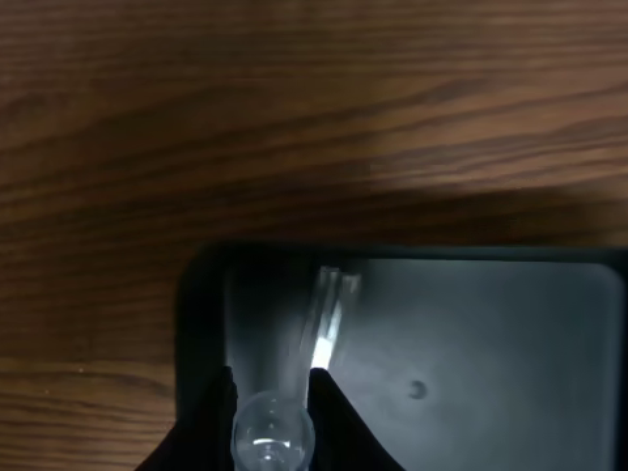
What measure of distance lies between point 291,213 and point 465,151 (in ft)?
0.258

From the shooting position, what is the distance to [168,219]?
183mm

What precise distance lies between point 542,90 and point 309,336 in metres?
0.143

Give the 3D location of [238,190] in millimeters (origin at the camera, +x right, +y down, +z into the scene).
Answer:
(-33, -20, 184)

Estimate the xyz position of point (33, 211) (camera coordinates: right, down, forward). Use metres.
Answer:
(-0.128, -0.011, 0.180)

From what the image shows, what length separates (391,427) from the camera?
0.187 metres

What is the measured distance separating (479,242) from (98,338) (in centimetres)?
17.3

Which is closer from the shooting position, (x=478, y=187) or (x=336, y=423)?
(x=336, y=423)

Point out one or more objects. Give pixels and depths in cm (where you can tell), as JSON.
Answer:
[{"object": "black tray", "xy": [514, 366], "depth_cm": 19.0}, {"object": "clear test tube", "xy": [272, 438]}]

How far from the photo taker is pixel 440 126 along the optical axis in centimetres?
18.7

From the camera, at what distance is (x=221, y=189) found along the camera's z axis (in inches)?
7.23

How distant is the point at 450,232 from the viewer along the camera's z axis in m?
0.187

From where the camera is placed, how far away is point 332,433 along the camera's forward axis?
0.221ft

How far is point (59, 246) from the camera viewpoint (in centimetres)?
18.1

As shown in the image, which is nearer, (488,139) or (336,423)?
(336,423)

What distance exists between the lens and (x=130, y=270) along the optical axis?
183 millimetres
